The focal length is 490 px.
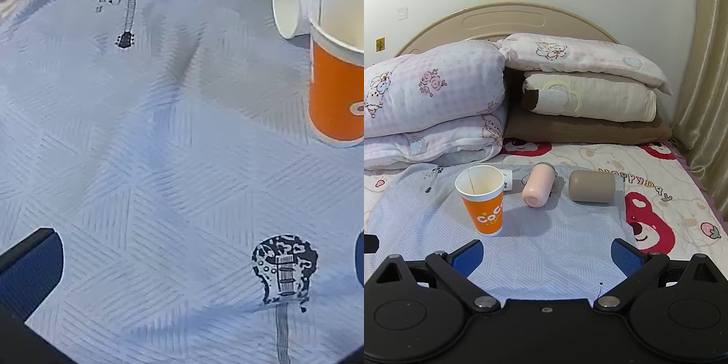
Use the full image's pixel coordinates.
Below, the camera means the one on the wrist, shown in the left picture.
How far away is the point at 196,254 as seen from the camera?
0.40 m

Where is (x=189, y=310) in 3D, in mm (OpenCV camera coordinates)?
(5, 101, 377)

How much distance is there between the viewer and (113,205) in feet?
1.38

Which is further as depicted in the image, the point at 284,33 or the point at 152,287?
the point at 284,33

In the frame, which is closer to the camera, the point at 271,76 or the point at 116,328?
the point at 116,328

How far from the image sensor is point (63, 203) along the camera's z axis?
425mm

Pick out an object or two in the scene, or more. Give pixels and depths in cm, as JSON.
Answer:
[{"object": "small white paper cup", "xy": [290, 8], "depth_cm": 48.1}, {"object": "orange paper cup", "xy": [357, 71], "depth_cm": 33.2}, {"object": "light blue cloth", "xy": [172, 148], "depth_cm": 44.3}]

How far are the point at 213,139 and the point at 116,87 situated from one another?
0.11 meters

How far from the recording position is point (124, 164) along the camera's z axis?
0.44 meters

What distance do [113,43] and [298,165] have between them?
0.23 meters

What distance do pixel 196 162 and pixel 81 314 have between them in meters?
0.16

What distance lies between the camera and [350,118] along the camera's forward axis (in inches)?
15.23

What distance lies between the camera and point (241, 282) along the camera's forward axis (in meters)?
0.38

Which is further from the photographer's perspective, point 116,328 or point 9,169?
point 9,169

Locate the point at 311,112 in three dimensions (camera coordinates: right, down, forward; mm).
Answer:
(115, -61, 427)

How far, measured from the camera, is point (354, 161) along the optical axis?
1.383 feet

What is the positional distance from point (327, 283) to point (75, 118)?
0.906 ft

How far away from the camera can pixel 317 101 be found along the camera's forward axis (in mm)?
398
